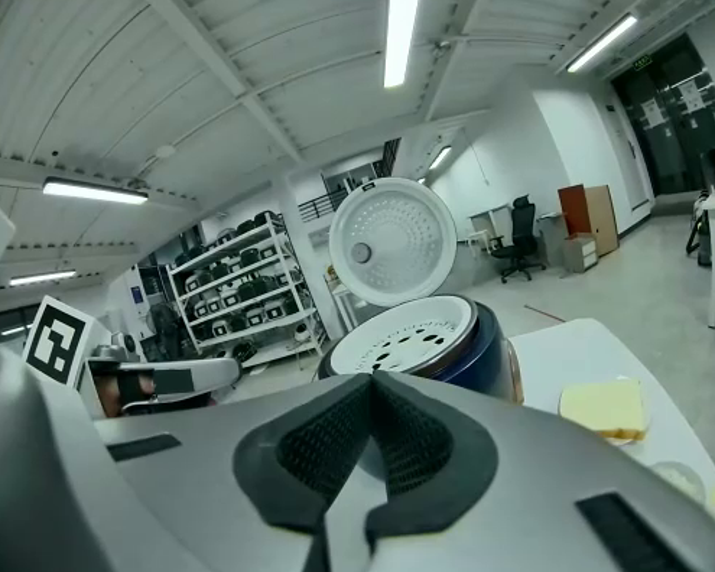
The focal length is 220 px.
the point at (x=393, y=354) camera range: 0.34 metres
the point at (x=276, y=233) camera depth: 2.74 metres
the point at (x=475, y=93) vs the point at (x=379, y=218) closest: the point at (x=379, y=218)
farther of the point at (x=265, y=168) and the point at (x=369, y=84): the point at (x=265, y=168)
